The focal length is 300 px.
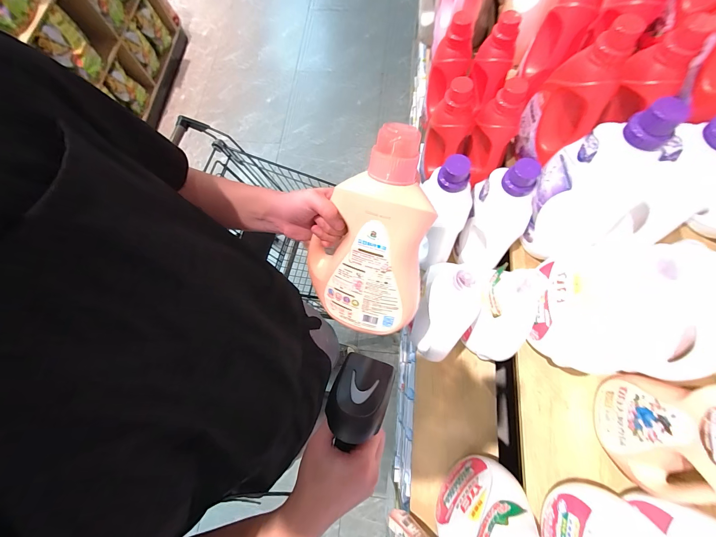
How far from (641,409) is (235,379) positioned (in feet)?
2.201

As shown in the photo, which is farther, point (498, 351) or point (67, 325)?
point (498, 351)

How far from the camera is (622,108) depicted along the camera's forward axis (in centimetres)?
64.3

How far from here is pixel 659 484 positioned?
0.508 meters

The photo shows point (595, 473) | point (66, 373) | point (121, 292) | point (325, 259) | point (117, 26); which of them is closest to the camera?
point (66, 373)

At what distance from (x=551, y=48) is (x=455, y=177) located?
19.04 inches

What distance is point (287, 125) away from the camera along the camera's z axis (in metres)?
2.194

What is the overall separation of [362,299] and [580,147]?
49.5 centimetres

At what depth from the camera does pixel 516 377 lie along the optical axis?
2.249ft

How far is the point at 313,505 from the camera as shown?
327mm

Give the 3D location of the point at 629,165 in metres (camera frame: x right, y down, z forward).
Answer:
(0.479, -0.181, 0.536)

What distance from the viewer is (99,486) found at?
0.192 metres

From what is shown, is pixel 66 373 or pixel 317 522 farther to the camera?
pixel 317 522

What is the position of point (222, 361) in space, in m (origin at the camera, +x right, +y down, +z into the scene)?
(-0.140, 0.096, 0.315)

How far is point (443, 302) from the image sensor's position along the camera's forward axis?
60.1 centimetres

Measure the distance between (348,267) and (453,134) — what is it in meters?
0.511

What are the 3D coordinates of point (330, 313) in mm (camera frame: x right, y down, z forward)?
(-45, 74, 500)

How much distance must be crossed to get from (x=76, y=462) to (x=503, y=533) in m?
0.562

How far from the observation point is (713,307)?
511mm

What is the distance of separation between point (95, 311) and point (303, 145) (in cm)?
207.6

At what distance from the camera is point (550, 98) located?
2.260ft

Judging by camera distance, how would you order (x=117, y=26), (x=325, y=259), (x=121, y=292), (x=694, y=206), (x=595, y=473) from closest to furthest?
1. (x=121, y=292)
2. (x=325, y=259)
3. (x=694, y=206)
4. (x=595, y=473)
5. (x=117, y=26)

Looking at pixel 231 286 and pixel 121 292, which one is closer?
pixel 121 292
